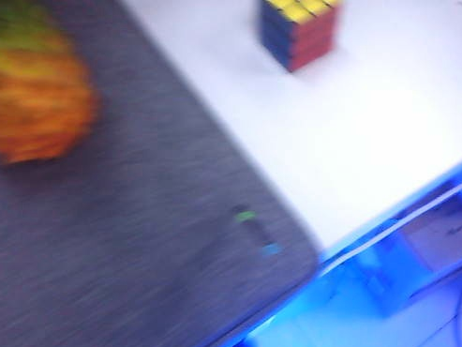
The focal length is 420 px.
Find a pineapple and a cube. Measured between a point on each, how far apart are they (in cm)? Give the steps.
Pineapple: pixel (30, 98), depth ≈ 28.5 cm
Cube: pixel (296, 27), depth ≈ 36.9 cm
Difference in the image plane ≈ 20.2 cm
Depth difference = 36.9 − 28.5 = 8.4 cm
Straight-line distance = √(difference in the image plane² + depth difference²) = √(20.2² + 8.4²) = 21.9 cm
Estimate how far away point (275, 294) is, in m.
0.292
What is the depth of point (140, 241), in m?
0.314
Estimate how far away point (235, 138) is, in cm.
38.8
